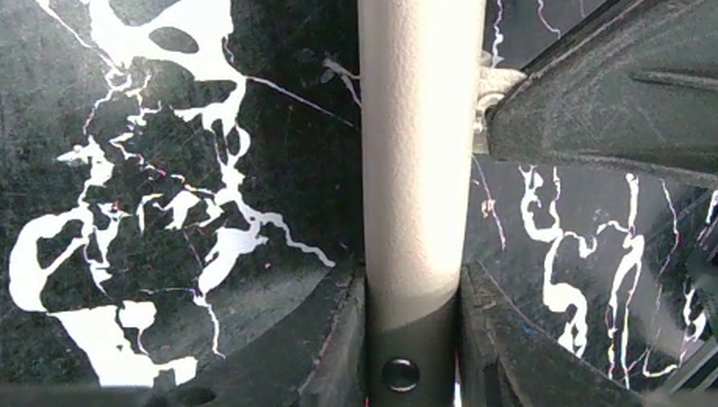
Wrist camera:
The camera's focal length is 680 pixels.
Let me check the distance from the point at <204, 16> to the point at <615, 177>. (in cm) 17.2 centimetres.
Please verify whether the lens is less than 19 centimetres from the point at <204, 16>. Yes.
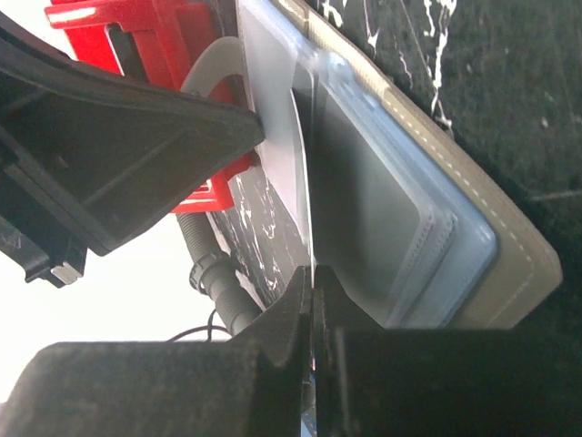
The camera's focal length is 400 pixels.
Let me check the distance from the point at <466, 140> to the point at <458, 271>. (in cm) 3.0 centimetres.
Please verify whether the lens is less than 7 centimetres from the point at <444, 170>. No.
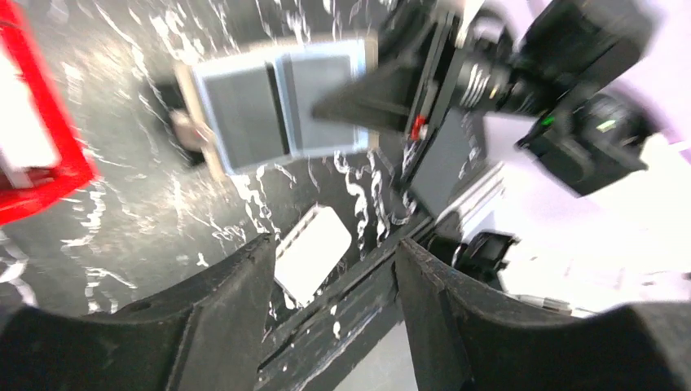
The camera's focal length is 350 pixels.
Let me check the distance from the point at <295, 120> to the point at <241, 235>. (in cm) 14.5 centimetres.
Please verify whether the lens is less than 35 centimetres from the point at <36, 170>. Yes.
